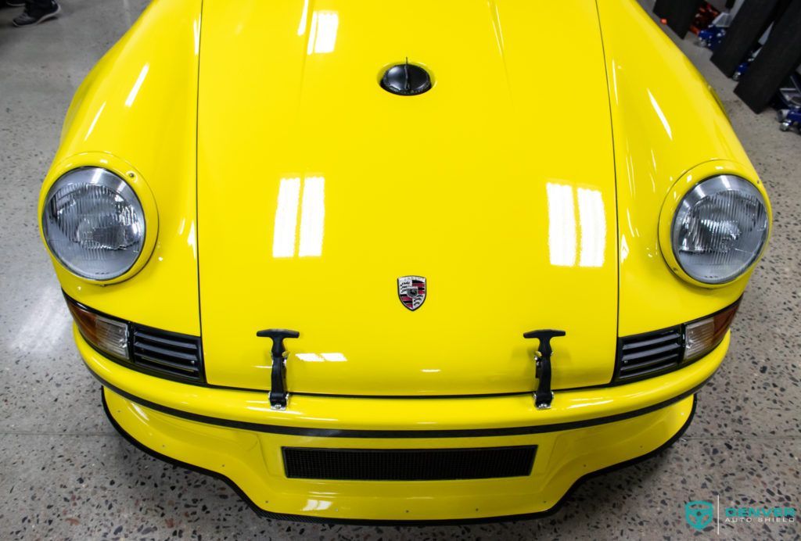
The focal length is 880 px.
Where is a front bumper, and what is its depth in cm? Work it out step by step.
Pixel: (397, 424)
Edges: (113, 424), (671, 438)
Size in pixels = sqrt((671 - 113)^2 + (438 - 424)^2) = 558 px
True size: about 116.8 cm
Depth = focal length * true size / size in pixels = 880 * 116.8 / 558 = 184.2 cm
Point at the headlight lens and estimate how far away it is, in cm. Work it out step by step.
Pixel: (94, 223)
Edges: (71, 170), (117, 276)
Size in pixels = sqrt((117 - 71)^2 + (276 - 170)^2) = 116 px
True size: about 22.9 cm
Depth = focal length * true size / size in pixels = 880 * 22.9 / 116 = 173.7 cm
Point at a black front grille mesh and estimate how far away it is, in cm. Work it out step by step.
Pixel: (407, 463)
Edges: (285, 465), (533, 463)
Size in pixels = sqrt((533 - 285)^2 + (465 - 463)^2) = 248 px
True size: about 52.6 cm
Depth = focal length * true size / size in pixels = 880 * 52.6 / 248 = 186.6 cm
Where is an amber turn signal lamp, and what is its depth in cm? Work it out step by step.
Pixel: (101, 331)
Edges: (65, 298), (129, 357)
Size in pixels = sqrt((129 - 65)^2 + (357 - 298)^2) = 87 px
True size: about 17.9 cm
Depth = focal length * true size / size in pixels = 880 * 17.9 / 87 = 181.1 cm
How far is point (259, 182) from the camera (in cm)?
184.8
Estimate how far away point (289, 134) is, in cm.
191.2
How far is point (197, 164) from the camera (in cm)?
187.5
